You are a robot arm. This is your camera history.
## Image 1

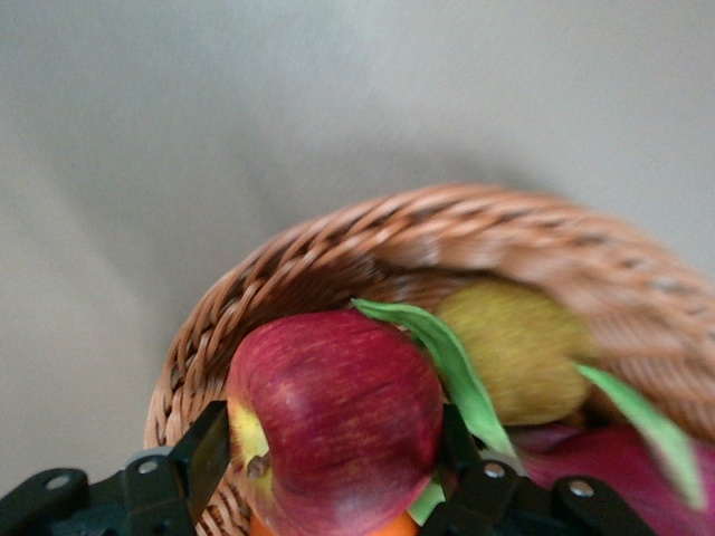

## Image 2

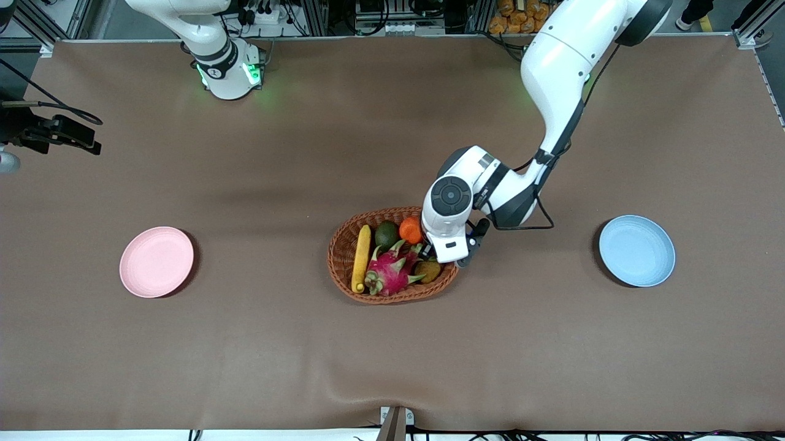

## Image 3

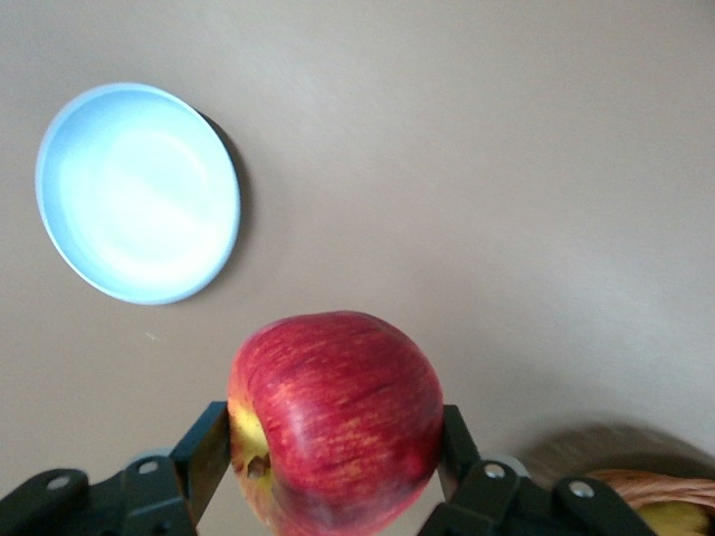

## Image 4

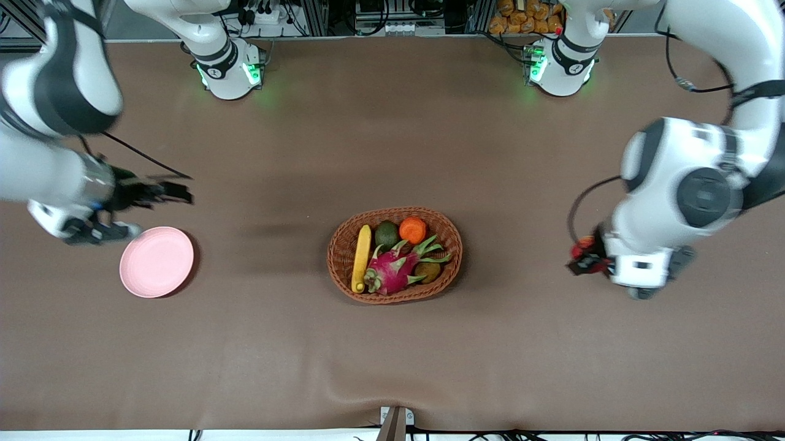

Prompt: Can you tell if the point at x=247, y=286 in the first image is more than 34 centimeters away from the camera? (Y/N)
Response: N.

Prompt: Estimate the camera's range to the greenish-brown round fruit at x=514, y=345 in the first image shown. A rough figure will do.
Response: About 16 centimeters.

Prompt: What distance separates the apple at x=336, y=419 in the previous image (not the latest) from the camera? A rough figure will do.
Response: About 11 centimeters.

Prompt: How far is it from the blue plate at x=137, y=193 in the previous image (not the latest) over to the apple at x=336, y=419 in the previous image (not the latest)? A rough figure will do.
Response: About 39 centimeters.

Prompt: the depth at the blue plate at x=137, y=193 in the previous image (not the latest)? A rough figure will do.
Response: About 42 centimeters.

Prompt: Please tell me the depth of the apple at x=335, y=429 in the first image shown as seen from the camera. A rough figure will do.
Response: About 12 centimeters.

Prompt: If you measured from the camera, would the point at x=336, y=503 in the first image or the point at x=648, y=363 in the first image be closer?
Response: The point at x=336, y=503 in the first image.

